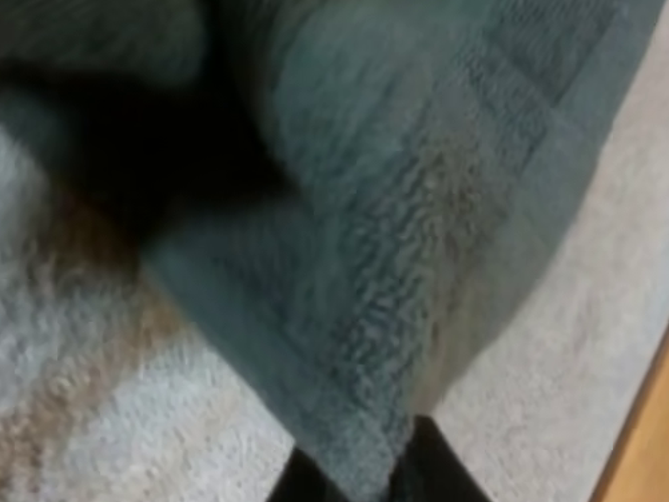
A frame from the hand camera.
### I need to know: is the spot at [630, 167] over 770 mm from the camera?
no

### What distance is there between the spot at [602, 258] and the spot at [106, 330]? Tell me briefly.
That's roughly 207 mm.

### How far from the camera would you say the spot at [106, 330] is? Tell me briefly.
It's 182 mm away.

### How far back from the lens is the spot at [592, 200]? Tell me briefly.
It's about 316 mm away.

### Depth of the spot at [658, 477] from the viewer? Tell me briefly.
I'd estimate 325 mm.

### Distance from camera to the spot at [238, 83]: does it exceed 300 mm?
no

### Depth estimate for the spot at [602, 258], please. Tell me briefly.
Estimated at 318 mm.

